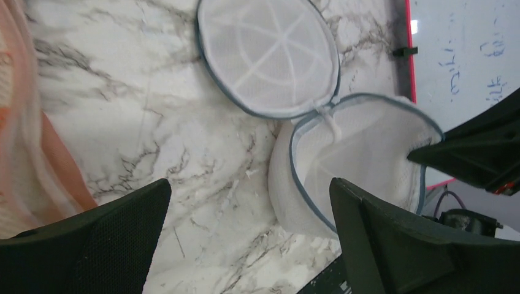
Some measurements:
Tell me whether the jaws would still fall short of the laundry bag at (x=349, y=136) once pushed 7 cm along their axis. -> Yes
Does the laundry bag at (x=349, y=136) appear on the right-hand side relative to the gripper? -> Yes
